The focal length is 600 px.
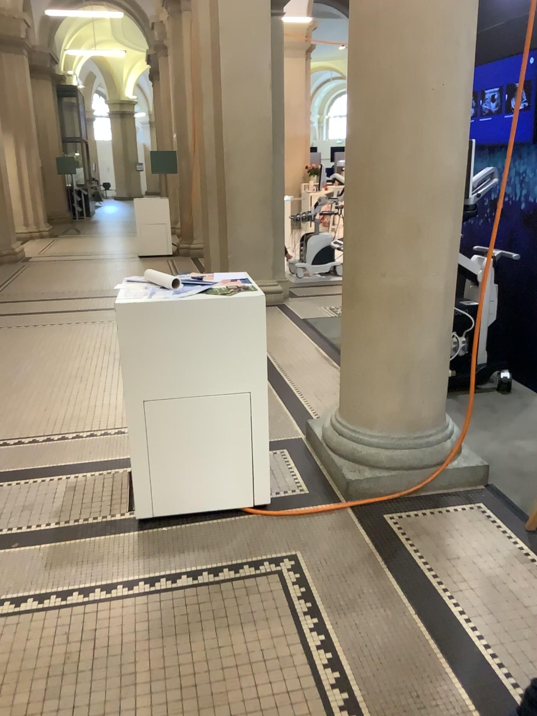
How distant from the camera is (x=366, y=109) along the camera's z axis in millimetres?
2494

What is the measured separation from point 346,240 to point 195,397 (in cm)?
97

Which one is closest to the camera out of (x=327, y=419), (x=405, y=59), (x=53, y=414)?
(x=405, y=59)

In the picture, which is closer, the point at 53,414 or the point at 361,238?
the point at 361,238

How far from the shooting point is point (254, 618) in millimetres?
2070

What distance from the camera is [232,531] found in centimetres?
256

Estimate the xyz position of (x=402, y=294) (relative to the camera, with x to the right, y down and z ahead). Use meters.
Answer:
(0.59, -0.27, 2.64)

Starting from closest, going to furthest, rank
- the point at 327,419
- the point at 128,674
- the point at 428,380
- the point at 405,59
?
the point at 128,674 → the point at 405,59 → the point at 428,380 → the point at 327,419

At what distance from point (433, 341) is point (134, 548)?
5.24 feet

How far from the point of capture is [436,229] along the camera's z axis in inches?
102

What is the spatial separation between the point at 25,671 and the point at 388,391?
1.81 metres

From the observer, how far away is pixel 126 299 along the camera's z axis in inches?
94.5

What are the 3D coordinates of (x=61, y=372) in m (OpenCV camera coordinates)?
(-1.59, 0.12, 4.55)

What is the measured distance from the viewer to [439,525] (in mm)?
2582

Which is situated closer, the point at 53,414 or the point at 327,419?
the point at 327,419

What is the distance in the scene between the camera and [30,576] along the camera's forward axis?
7.57ft

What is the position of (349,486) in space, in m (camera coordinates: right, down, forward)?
(0.38, 0.62, 2.83)

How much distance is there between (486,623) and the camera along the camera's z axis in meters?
2.02

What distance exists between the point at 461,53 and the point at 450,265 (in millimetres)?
862

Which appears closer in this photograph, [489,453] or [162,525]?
[162,525]

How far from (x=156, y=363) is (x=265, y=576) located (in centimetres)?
94

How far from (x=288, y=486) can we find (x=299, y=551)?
1.63ft

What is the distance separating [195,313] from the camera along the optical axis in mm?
2404
